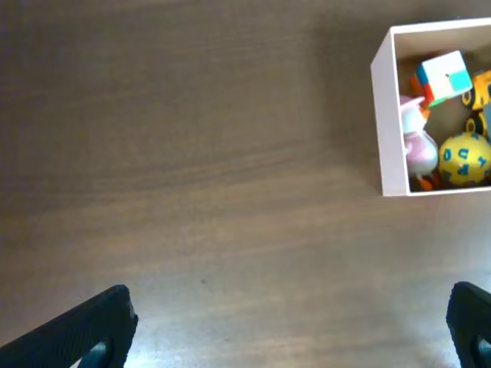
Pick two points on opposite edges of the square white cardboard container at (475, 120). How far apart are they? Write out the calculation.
Physical size ≈ 20.3 cm
Opposite edges: (466, 20), (482, 190)
Size in the image = √((482 - 466)² + (190 - 20)²) = 171 px
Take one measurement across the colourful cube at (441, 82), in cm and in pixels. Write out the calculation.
Physical size ≈ 5.4 cm
Opposite edges: (432, 58), (447, 98)
Size in the image = √((447 - 432)² + (98 - 58)²) = 43 px
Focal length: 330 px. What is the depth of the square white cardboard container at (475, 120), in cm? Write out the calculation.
Distance from the camera = focal length × physical size / size in the image = 330 × 20.3 / 171 = 39.2 cm
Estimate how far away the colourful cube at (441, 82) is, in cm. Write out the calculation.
Distance from the camera = focal length × physical size / size in the image = 330 × 5.4 / 43 = 41.4 cm
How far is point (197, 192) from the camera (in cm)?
46.2
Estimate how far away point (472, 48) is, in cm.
43.3
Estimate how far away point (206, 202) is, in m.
0.461
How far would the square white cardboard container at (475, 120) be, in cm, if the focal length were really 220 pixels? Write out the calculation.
Distance from the camera = focal length × physical size / size in the image = 220 × 20.3 / 171 = 26.1 cm
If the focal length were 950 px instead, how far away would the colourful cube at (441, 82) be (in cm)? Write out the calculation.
Distance from the camera = focal length × physical size / size in the image = 950 × 5.4 / 43 = 119.3 cm
